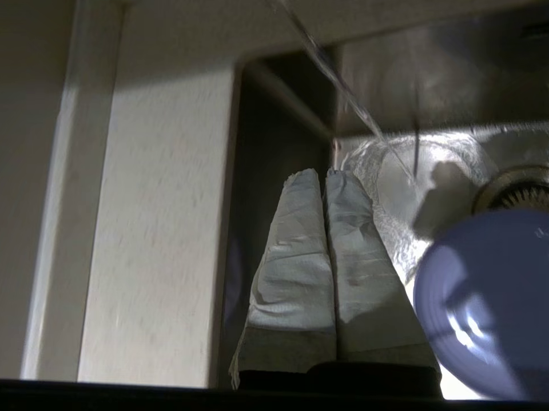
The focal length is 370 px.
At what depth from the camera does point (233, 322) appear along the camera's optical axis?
1.040 feet

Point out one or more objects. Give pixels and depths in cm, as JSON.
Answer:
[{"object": "drain strainer", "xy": [537, 194], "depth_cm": 38.7}, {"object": "lavender plate", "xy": [528, 307], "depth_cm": 36.7}]

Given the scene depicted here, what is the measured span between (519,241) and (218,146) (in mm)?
323

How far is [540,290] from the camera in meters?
0.365

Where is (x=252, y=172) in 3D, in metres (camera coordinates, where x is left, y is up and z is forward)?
(0.021, 0.031, 0.346)

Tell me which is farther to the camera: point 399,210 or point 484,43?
point 399,210

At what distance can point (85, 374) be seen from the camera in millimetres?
342

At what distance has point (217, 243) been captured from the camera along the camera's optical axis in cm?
30.8

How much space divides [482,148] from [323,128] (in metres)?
0.190

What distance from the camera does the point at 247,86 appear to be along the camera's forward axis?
34.3 centimetres

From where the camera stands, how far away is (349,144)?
491mm

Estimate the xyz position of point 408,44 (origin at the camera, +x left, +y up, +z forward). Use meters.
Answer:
(-0.114, 0.137, 0.309)

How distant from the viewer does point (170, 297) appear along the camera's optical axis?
1.036 ft

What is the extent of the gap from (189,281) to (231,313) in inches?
1.77

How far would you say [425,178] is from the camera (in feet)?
1.451

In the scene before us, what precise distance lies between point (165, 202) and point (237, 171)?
0.238 feet
